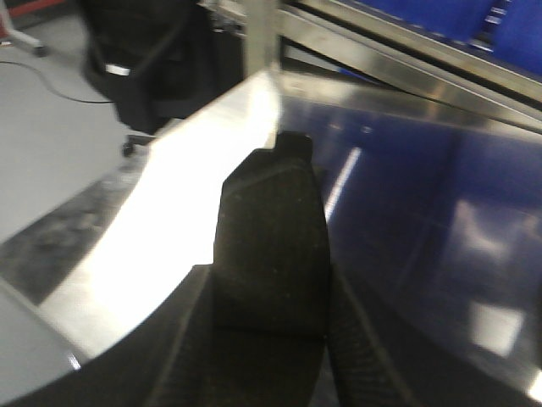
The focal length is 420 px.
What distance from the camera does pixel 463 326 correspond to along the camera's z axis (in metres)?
0.342

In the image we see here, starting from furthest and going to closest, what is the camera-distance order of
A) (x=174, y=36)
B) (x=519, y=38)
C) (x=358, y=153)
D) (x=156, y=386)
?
(x=174, y=36)
(x=519, y=38)
(x=358, y=153)
(x=156, y=386)

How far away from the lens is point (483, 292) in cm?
36.7

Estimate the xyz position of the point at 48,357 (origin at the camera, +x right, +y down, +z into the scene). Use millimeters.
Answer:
(-586, 442, 1111)

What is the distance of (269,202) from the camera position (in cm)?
11.6

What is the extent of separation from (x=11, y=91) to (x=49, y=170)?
2.406 ft

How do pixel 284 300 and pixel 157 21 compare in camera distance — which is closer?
pixel 284 300

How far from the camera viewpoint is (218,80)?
3.809 feet

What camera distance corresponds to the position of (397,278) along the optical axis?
14.66 inches

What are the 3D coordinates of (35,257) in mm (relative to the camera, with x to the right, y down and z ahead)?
(-205, 59, 368)

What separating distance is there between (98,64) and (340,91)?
869mm

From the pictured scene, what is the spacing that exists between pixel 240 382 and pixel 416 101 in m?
0.549

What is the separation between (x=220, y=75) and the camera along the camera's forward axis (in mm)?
1159

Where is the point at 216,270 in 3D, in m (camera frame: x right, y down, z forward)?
(-0.015, 0.022, 0.117)

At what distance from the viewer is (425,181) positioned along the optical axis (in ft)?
1.540

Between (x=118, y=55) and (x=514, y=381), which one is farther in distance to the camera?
(x=118, y=55)

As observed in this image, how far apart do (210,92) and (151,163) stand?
2.446 ft

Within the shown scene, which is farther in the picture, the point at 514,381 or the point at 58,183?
the point at 58,183

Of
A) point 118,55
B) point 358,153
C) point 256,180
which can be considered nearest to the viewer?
point 256,180

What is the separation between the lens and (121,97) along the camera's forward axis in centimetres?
118.4

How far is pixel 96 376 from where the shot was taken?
6.7 centimetres

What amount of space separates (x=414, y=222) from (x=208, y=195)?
212mm

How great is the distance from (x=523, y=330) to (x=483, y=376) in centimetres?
33.2
